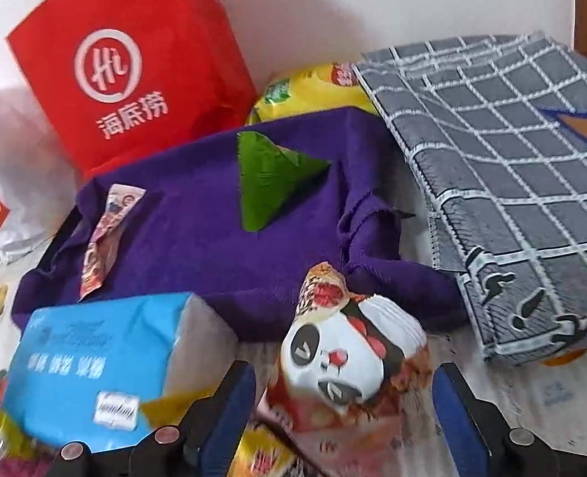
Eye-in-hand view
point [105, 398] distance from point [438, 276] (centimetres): 17.4
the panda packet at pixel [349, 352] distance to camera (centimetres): 11.0
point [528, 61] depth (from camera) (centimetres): 25.4
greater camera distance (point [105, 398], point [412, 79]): point [412, 79]
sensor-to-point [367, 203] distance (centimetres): 18.9
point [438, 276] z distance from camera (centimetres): 16.8
